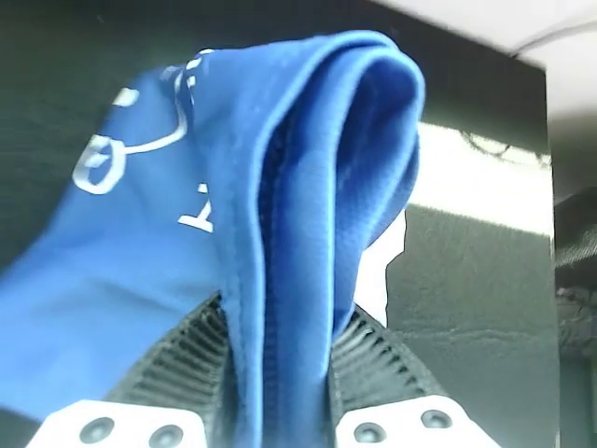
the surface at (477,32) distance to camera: 41.7 centimeters
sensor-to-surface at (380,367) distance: 9.1 centimeters
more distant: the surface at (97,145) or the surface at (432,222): the surface at (432,222)
